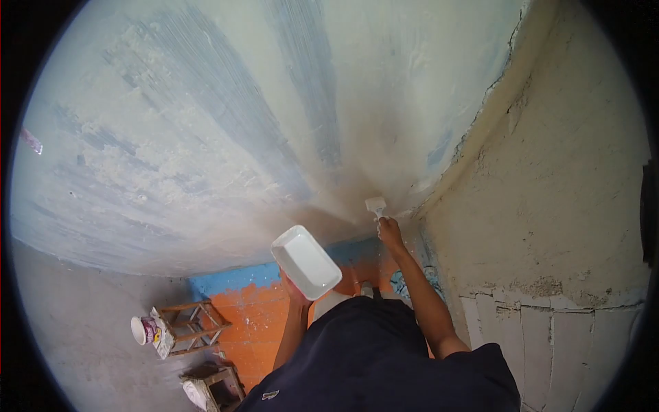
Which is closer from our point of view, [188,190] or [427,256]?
[188,190]

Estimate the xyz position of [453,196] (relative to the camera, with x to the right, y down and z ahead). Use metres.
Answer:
(0.582, -0.083, 0.915)

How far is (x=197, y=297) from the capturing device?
64.16 inches

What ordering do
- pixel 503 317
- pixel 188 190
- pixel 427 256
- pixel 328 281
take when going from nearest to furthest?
1. pixel 188 190
2. pixel 328 281
3. pixel 503 317
4. pixel 427 256

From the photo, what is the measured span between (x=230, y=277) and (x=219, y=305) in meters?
0.309

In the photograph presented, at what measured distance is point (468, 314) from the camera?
101.4 cm

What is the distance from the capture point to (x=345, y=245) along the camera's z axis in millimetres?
1605

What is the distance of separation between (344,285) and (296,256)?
3.323ft

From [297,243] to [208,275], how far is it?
1620 millimetres

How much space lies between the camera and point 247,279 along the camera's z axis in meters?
1.626

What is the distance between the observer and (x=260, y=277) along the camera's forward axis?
161.6cm

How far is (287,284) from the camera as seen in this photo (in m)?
0.540

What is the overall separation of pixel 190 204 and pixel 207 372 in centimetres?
192.0

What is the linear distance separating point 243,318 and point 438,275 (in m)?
1.616

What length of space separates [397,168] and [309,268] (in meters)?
0.397

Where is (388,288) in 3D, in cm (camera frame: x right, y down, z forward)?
(40.4, 56.1, 147.7)

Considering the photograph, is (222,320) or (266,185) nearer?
(266,185)

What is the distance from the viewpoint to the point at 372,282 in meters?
1.505

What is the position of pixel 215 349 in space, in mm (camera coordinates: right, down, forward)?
(-1158, 1316, 1490)

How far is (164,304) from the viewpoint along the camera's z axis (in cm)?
137.4

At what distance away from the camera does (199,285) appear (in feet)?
5.415

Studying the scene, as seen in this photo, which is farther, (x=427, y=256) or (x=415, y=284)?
(x=427, y=256)

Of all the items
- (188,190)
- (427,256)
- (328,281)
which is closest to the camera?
(188,190)
